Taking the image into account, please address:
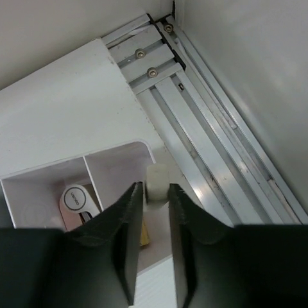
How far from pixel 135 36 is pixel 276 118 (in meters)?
0.194

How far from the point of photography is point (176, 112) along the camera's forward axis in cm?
29.9

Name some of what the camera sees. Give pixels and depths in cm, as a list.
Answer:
- white plastic desk organiser (113, 153): 21.0 cm
- tiny white eraser (157, 175): 13.8 cm

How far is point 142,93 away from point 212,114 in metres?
0.087

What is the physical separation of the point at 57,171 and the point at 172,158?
124 millimetres

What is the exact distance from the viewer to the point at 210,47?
0.305 meters

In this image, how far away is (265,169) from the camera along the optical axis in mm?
302

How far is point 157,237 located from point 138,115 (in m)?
0.130

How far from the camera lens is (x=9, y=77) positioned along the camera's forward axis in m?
0.284

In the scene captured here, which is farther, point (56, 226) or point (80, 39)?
point (80, 39)

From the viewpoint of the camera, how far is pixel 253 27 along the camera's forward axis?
8.80 inches

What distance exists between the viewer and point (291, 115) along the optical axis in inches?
9.53

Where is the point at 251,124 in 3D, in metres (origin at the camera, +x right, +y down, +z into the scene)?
(0.120, -0.037, 0.309)

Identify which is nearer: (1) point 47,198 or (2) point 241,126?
(1) point 47,198

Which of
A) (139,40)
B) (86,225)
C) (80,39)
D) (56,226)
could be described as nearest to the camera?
(86,225)

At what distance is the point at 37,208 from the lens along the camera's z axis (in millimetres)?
187

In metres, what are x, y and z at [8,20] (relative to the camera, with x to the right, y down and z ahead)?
(-0.130, -0.119, 0.223)

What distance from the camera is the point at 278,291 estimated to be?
0.098 feet
